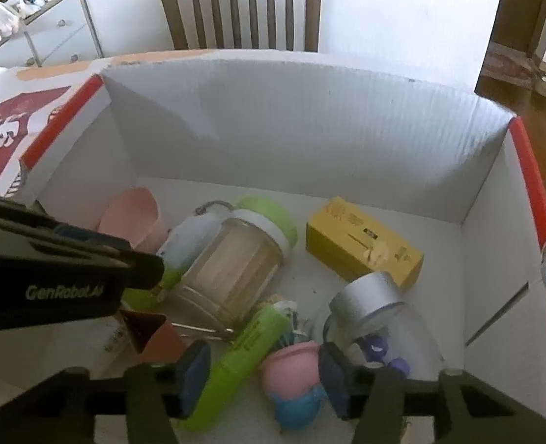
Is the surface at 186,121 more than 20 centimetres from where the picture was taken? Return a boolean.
true
